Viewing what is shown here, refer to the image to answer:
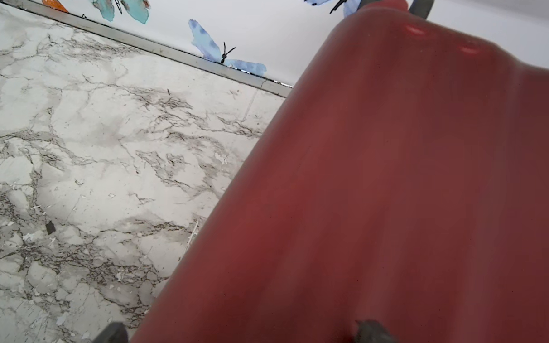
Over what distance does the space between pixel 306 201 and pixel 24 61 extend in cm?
49.4

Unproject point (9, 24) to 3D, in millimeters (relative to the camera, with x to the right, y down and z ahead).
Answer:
(-417, -216, 423)

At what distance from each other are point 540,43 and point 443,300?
386 mm

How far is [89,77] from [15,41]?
0.145 m

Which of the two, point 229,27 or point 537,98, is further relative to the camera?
point 229,27

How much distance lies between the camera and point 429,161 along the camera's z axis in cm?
13.8

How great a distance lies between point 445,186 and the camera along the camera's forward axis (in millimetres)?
134

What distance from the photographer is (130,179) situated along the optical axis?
0.342 metres

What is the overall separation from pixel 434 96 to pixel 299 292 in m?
0.111

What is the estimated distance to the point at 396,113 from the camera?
5.79 inches

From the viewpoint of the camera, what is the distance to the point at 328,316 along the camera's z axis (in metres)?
0.101

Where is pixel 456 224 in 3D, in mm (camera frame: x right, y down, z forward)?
(68, 19, 126)

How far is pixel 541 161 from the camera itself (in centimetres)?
14.8

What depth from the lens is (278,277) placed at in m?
0.103

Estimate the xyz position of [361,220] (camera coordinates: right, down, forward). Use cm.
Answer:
(3.2, 1.7, 12.0)

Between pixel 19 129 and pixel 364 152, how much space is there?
16.59 inches

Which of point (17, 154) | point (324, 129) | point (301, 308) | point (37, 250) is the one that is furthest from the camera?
point (17, 154)

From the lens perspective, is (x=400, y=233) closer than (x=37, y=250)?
Yes

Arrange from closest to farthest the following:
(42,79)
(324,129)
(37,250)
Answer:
(324,129) → (37,250) → (42,79)

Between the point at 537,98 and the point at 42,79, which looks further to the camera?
the point at 42,79

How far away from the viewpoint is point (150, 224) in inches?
12.74

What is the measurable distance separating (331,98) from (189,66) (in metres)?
0.349

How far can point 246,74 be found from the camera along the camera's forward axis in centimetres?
44.6
